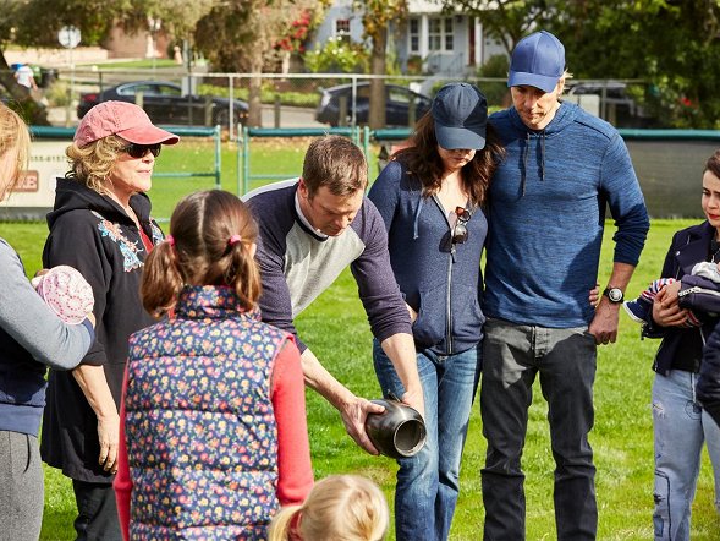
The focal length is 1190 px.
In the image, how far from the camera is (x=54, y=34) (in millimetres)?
31275

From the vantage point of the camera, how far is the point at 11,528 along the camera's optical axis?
10.9ft

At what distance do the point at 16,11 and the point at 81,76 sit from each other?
114 inches

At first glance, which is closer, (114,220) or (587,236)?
(114,220)

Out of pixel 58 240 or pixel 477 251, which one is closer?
pixel 58 240

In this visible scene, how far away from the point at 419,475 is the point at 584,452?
71 centimetres

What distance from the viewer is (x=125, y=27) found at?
3066cm

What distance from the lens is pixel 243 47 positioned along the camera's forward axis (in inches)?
1275

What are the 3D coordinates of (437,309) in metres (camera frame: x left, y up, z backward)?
(-0.31, -0.15, -4.77)

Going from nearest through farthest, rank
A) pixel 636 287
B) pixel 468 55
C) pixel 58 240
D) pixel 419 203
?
pixel 58 240, pixel 419 203, pixel 636 287, pixel 468 55

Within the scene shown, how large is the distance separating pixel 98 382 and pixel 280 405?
1080 mm

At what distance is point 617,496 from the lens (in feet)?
20.5

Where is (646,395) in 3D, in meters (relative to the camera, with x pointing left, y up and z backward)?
(-1.99, -0.87, -8.31)

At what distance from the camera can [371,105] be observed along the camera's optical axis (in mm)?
29249

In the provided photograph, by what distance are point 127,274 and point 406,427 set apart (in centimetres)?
105

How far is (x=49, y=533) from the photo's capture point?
569 centimetres

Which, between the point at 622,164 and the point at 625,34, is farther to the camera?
the point at 625,34

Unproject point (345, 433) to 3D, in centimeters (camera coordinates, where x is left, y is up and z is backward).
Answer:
(9, -100, -730)

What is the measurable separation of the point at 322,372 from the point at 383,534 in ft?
3.48

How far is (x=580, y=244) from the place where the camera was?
490 cm

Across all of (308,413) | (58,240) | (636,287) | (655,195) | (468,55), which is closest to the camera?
(58,240)

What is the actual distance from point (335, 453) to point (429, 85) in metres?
29.4

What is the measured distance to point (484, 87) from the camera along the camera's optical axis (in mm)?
30225
